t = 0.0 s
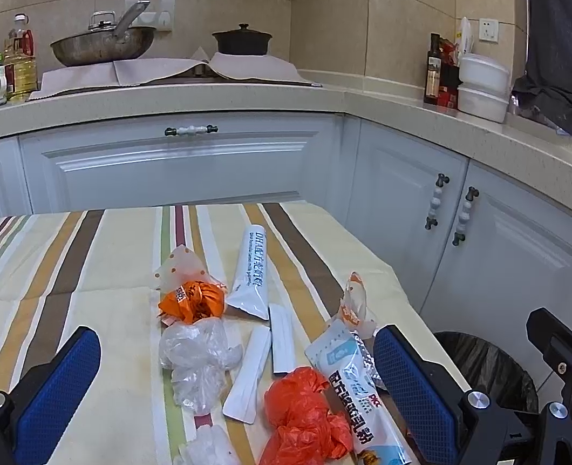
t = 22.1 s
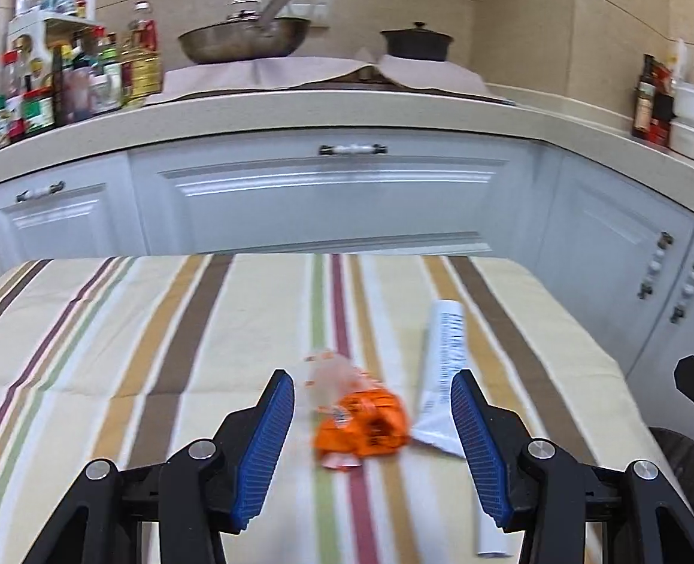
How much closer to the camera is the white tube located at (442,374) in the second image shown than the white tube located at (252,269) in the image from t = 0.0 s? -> 0.09 m
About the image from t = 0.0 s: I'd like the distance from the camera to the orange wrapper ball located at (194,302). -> 0.27 m
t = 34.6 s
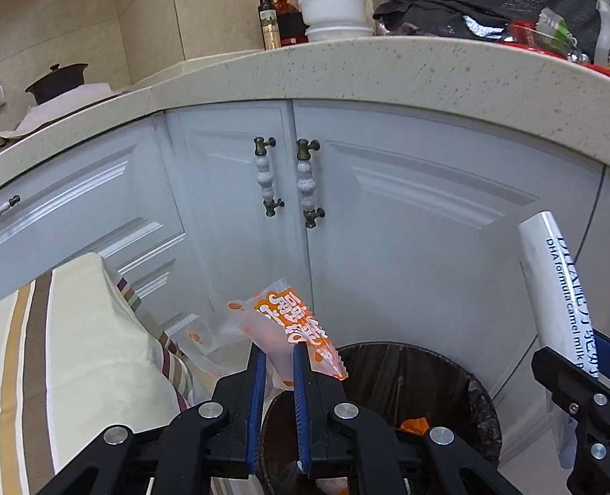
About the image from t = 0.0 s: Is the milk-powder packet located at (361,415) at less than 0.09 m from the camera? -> no
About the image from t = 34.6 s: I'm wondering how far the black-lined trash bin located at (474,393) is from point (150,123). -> 0.76 m
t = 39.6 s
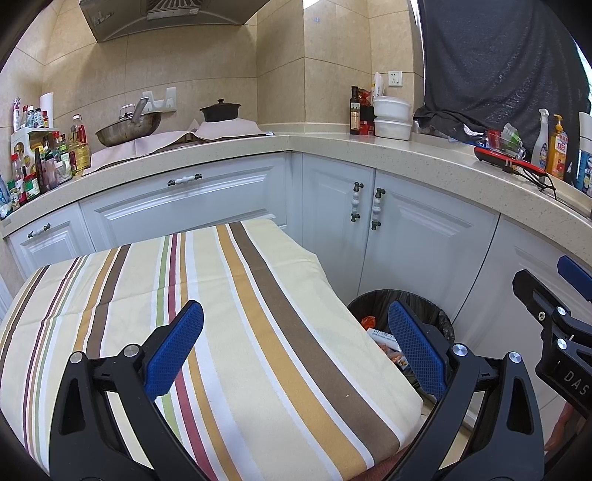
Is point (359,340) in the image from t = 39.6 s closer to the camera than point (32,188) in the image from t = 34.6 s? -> yes
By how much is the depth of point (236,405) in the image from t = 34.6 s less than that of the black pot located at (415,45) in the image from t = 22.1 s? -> 0.68 m
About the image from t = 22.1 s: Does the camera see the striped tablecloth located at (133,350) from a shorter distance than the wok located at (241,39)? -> yes
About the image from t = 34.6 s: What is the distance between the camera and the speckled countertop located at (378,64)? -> 0.22 m
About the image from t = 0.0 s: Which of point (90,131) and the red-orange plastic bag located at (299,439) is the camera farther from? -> point (90,131)
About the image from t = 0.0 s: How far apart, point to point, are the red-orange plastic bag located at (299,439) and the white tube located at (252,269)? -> 0.20 m
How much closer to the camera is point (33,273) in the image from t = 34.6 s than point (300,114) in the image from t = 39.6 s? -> 0.45 m
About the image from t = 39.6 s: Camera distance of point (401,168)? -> 0.46 m
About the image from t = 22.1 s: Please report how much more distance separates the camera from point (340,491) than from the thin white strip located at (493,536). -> 0.04 m
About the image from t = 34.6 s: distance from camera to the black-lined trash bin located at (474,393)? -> 0.30 m
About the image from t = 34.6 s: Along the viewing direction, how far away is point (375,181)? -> 0.33 m
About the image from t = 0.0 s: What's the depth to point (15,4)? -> 0.67 m
